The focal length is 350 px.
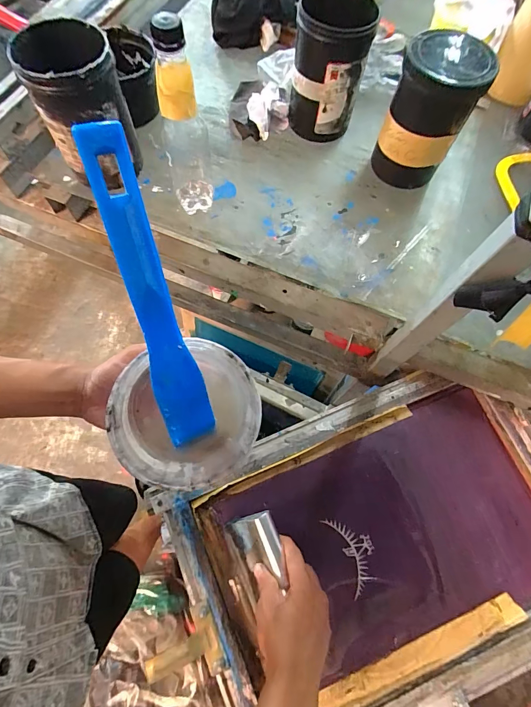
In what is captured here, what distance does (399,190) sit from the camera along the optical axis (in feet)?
1.85

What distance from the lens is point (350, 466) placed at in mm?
540

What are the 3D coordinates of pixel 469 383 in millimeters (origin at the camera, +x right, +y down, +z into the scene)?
(307, 45, 528)

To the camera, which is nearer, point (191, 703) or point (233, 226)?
point (233, 226)

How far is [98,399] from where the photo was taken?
349 millimetres

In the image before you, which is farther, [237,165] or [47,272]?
[47,272]

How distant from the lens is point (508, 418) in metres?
0.54

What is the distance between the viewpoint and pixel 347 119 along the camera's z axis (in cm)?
57.3

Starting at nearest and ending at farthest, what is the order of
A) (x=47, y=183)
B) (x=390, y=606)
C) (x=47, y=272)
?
(x=390, y=606) → (x=47, y=183) → (x=47, y=272)

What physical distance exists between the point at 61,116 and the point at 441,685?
0.85 meters

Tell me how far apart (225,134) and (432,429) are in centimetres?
59.4

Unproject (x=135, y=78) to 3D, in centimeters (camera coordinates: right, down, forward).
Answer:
(-19.4, -41.1, 52.2)

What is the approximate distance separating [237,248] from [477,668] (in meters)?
0.64

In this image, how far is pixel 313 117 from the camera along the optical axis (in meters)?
0.56

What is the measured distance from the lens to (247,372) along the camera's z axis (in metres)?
0.32

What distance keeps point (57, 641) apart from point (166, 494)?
0.633 feet

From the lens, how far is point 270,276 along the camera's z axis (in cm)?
54.9

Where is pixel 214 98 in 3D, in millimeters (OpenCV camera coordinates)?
(-91, -456, 627)

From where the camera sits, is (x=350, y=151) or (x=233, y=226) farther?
(x=350, y=151)

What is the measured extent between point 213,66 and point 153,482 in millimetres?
736

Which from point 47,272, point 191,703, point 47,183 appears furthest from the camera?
point 47,272

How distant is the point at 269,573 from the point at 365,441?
0.23 m

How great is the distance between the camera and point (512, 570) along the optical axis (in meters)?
0.49
